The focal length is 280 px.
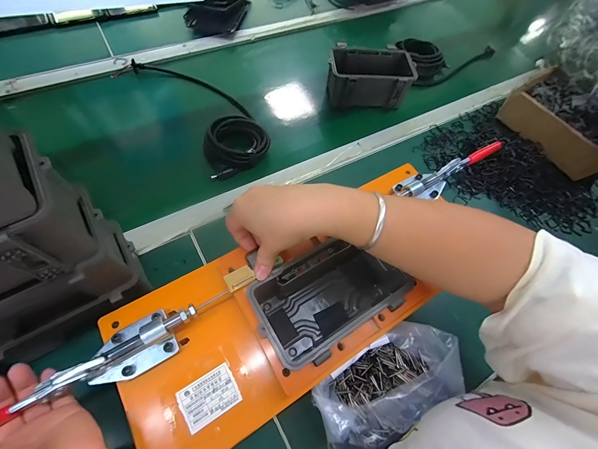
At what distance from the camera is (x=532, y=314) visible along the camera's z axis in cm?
23.5

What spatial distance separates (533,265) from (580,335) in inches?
2.29

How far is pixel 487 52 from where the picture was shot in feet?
2.392

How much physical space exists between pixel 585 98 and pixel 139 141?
1.730 m

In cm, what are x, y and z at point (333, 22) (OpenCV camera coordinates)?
(9.3, -53.9, 75.4)

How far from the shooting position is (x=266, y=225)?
0.844 ft

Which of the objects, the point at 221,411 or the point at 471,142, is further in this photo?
the point at 471,142

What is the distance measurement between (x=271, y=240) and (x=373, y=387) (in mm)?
208

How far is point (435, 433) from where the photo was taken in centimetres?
24.2

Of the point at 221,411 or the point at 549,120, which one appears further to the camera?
the point at 549,120

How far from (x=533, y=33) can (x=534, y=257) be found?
1.770m

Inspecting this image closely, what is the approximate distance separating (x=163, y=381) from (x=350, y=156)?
17.81 inches

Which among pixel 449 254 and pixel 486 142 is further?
pixel 486 142

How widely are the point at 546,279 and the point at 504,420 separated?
118mm

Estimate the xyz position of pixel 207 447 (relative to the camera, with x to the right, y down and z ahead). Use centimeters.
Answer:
(-8.7, 21.0, 26.6)

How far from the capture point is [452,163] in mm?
409

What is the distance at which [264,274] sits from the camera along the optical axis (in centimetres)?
30.7

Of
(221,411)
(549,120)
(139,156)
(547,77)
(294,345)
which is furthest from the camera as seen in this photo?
(139,156)

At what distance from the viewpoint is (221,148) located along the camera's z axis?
485 millimetres

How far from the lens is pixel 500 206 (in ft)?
1.719

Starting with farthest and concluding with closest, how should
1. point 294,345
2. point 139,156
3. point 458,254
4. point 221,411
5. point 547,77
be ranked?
1. point 139,156
2. point 547,77
3. point 294,345
4. point 221,411
5. point 458,254

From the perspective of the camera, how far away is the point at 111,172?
1.413 m

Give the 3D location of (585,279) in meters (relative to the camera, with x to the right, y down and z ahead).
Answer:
(0.223, 0.043, 0.220)
